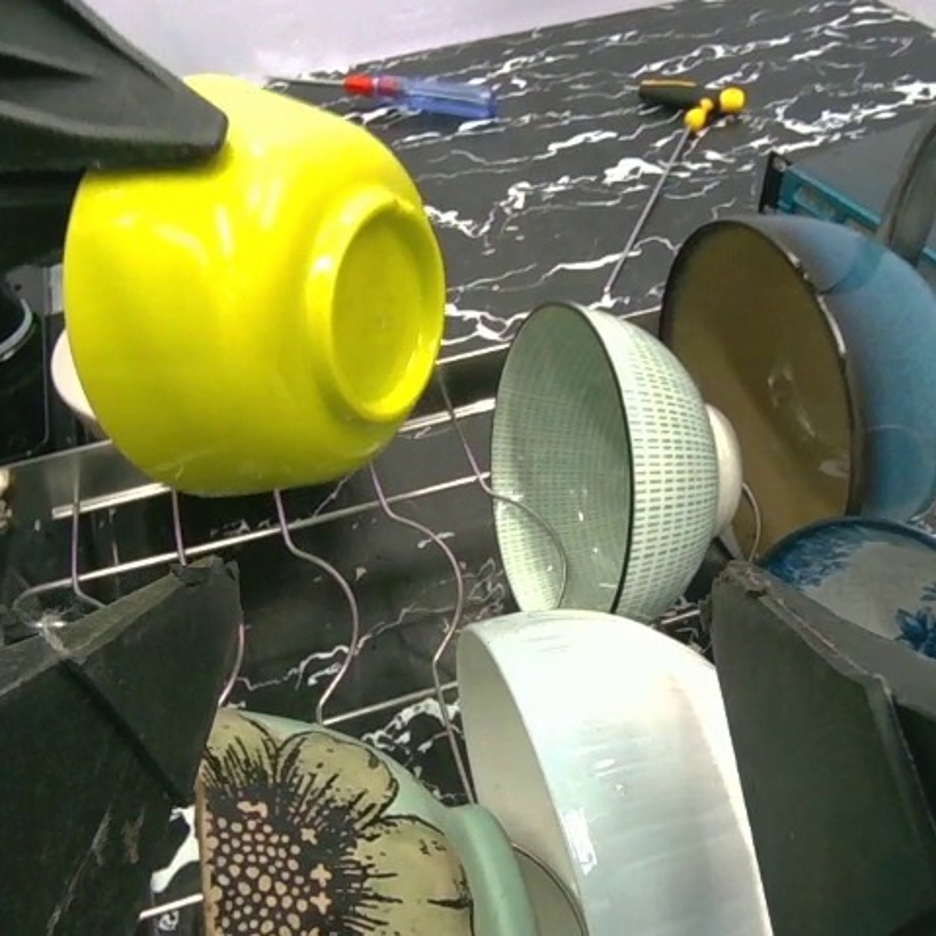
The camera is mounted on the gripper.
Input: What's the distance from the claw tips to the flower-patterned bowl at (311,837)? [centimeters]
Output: 5.7 centimeters
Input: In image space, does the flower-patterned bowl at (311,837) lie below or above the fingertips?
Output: below
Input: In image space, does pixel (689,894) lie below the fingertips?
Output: yes
